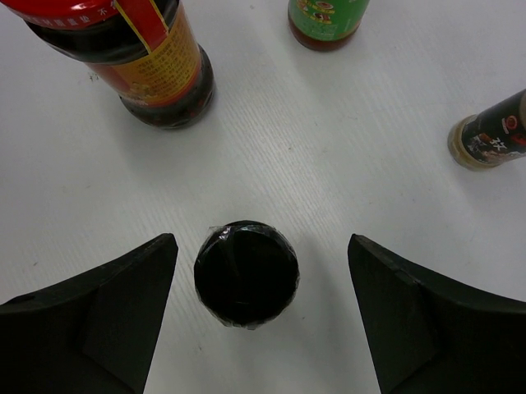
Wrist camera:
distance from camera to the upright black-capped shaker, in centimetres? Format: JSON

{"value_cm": 12.0}

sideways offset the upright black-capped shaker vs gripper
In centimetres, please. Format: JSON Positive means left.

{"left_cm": 0.4}

